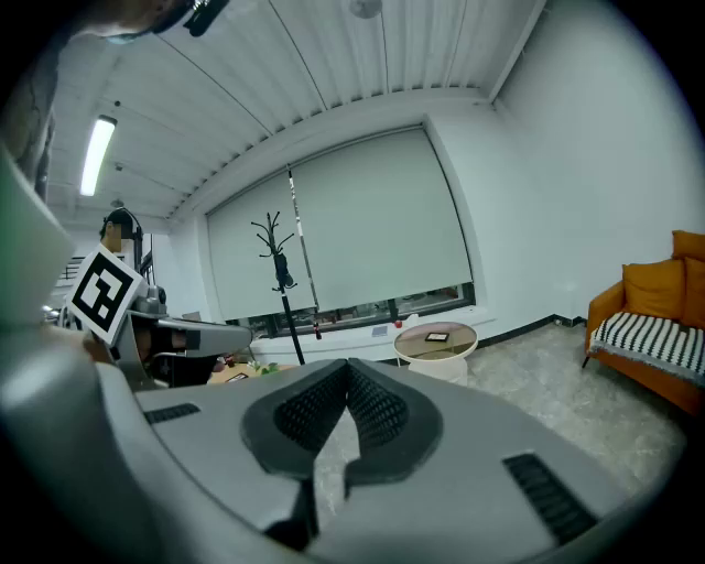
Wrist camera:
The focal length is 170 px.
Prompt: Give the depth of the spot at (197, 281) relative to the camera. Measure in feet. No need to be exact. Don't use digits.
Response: Seven feet

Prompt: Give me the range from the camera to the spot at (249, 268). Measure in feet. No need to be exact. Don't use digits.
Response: Seven feet

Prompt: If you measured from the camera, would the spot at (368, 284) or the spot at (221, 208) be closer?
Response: The spot at (368, 284)

